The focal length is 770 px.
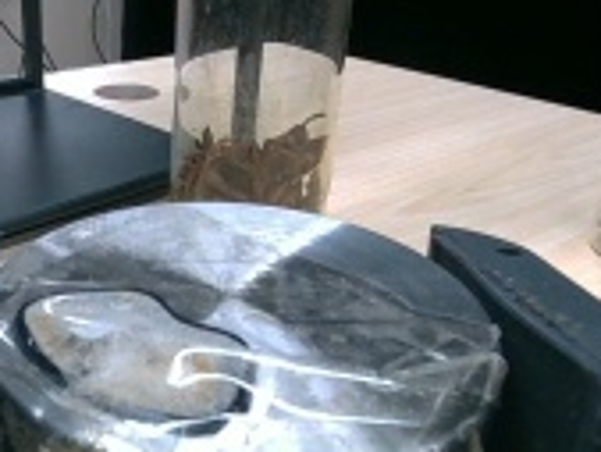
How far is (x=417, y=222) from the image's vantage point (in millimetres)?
388

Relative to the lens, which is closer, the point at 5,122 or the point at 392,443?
the point at 392,443

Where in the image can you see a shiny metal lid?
[236, 336]

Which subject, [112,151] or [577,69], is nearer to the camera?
[112,151]

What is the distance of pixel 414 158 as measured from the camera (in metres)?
0.475

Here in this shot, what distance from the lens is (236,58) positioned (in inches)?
10.84

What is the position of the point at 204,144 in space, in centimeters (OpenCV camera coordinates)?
(-3.7, -3.1, 29.2)

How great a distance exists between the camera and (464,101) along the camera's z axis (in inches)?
24.33

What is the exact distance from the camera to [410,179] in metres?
0.440

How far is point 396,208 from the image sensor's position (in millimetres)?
402

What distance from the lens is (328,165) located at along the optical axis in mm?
318

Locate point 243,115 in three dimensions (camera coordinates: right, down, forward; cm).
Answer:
(-2.2, -4.0, 28.2)

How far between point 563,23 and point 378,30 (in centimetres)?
35.7

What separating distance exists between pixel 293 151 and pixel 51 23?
1.640m

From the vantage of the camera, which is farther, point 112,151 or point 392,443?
point 112,151

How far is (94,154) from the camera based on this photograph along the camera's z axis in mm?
405

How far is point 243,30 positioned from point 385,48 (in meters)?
1.066

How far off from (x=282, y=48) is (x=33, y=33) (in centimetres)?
29.3
